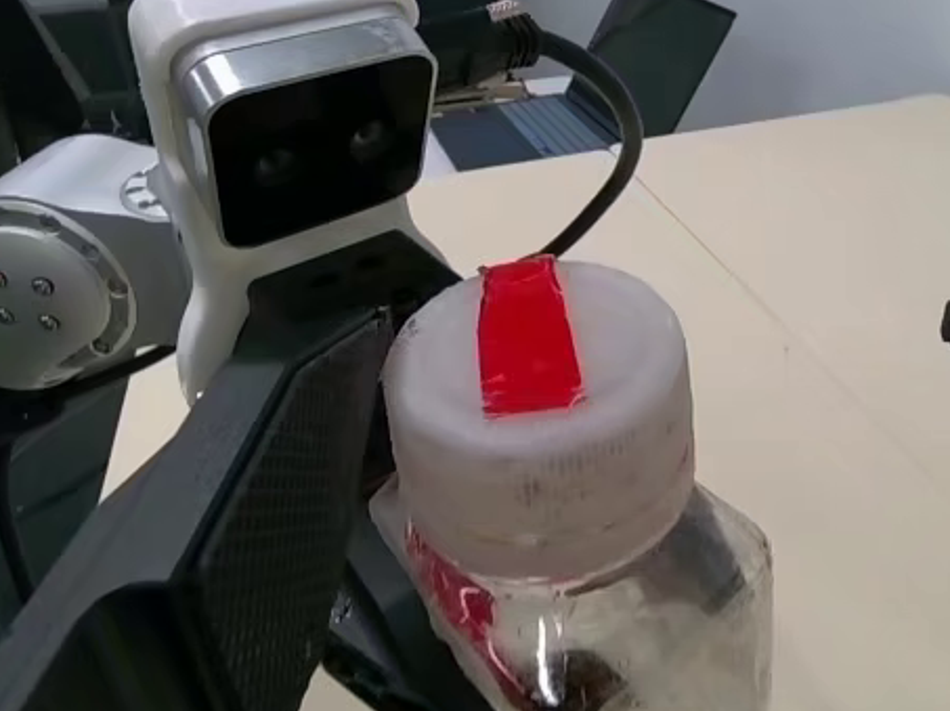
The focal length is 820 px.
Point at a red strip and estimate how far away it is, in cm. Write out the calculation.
Pixel: (525, 342)
Opposite edges: (479, 342), (568, 330)
Apparent size = √((568 − 479)² + (342 − 330)²) = 90 px
Physical size ≈ 1.1 cm
Distance = focal length × physical size ÷ apparent size = 820 × 1.1 ÷ 90 = 10.0 cm
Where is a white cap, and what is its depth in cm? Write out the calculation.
Pixel: (544, 493)
Opposite edges: (392, 445), (691, 402)
Apparent size = √((691 − 392)² + (445 − 402)²) = 302 px
Physical size ≈ 3.5 cm
Distance = focal length × physical size ÷ apparent size = 820 × 3.5 ÷ 302 = 9.5 cm
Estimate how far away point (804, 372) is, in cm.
44.9
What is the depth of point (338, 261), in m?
0.169
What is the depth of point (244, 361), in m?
0.080
